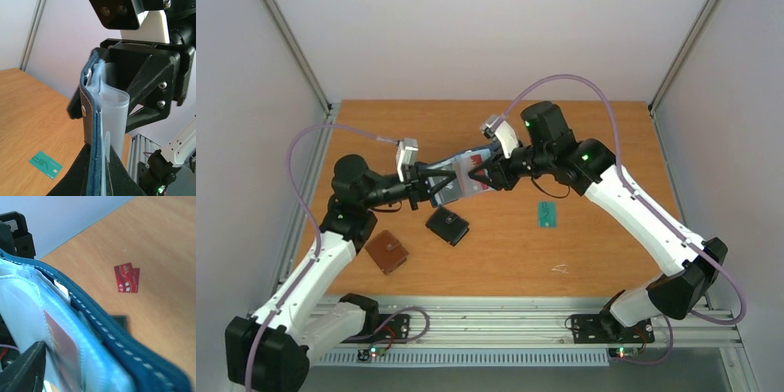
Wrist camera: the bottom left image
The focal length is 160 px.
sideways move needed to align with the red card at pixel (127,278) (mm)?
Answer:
Close to 144 mm to the right.
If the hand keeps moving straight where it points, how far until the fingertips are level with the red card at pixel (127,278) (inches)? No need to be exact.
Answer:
Approximately 15 in.
